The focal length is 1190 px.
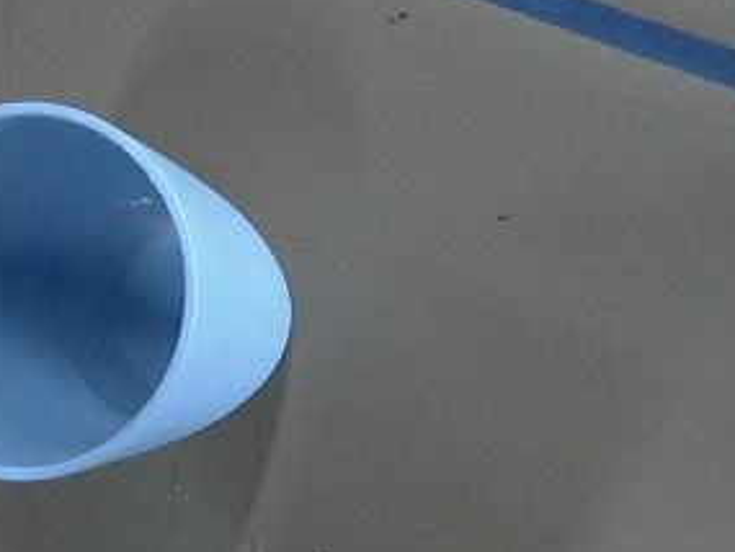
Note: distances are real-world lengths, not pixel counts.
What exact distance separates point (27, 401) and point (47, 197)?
0.051 metres

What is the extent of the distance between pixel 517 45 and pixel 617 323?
8.3 centimetres

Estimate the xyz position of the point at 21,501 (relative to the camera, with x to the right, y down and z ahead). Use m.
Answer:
(-0.104, 0.068, 0.363)

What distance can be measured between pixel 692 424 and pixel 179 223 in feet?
0.505

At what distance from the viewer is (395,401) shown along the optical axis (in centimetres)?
33.8

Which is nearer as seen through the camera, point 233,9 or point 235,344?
point 235,344

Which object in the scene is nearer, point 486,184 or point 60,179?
point 60,179

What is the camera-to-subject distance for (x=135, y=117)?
0.364 meters

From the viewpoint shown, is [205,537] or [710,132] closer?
[710,132]

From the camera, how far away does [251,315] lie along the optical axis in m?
0.291

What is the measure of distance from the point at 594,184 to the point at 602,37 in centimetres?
4.0

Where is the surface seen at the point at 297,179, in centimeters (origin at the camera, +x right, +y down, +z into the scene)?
(-2.0, -2.8, 35.1)

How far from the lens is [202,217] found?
0.263 m

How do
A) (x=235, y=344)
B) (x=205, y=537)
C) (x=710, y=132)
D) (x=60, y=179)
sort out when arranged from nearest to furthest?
(x=235, y=344) → (x=60, y=179) → (x=710, y=132) → (x=205, y=537)

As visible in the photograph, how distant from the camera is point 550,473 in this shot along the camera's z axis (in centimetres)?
32.6

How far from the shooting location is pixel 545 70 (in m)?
0.337

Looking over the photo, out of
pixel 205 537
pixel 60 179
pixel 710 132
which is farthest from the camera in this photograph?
pixel 205 537

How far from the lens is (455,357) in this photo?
336 millimetres

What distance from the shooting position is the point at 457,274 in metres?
0.337

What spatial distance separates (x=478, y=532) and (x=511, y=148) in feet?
0.355

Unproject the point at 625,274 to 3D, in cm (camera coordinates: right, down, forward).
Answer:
(7.1, 0.0, 32.6)

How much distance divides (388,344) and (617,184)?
0.078 metres

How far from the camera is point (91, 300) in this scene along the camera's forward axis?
1.131ft
